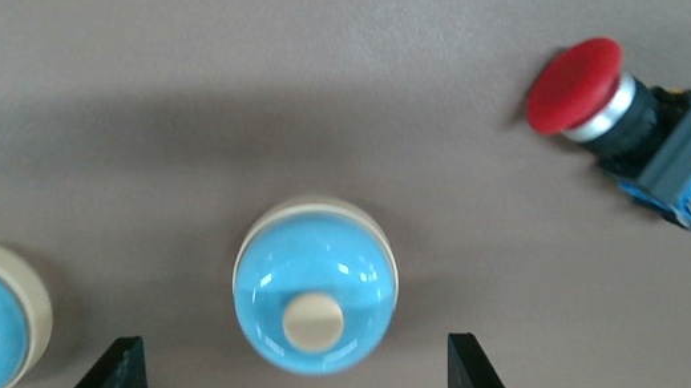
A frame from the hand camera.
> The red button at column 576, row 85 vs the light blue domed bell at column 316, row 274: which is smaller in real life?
the red button
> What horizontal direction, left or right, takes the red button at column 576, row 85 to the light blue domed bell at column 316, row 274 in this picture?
left
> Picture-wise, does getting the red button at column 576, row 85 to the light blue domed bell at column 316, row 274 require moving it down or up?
down
